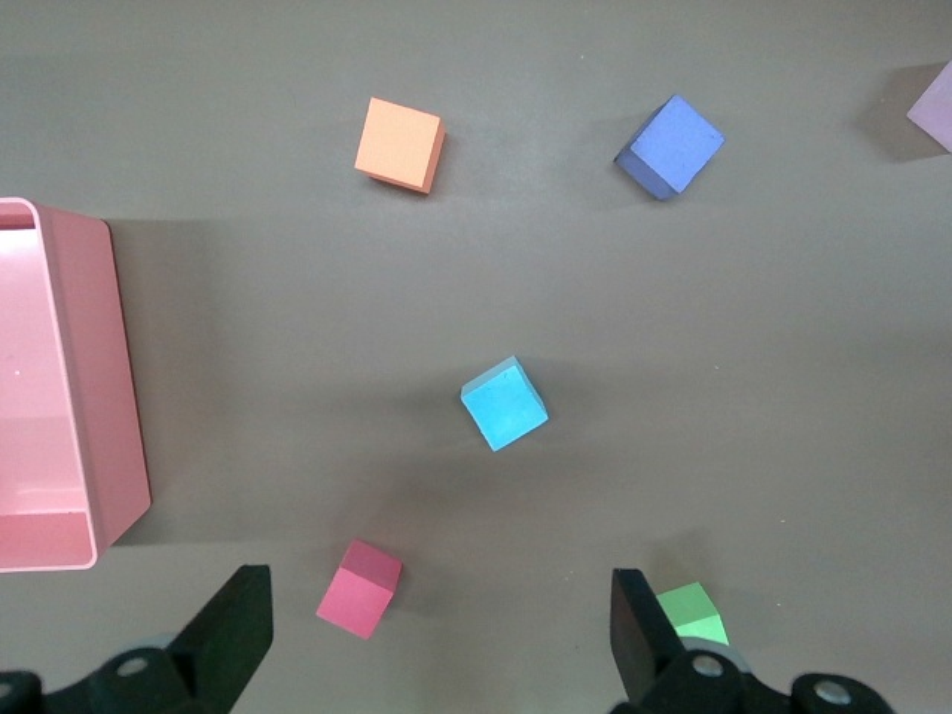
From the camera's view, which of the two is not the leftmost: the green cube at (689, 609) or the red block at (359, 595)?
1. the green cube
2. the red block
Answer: 1
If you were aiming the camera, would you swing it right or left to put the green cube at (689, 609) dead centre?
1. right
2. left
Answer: 1
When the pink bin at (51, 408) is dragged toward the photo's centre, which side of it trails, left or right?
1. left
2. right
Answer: 1
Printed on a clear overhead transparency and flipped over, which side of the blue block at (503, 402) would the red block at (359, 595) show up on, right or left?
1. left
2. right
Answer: 2
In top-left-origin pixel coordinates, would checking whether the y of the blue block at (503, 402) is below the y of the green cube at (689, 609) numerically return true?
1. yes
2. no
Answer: 1
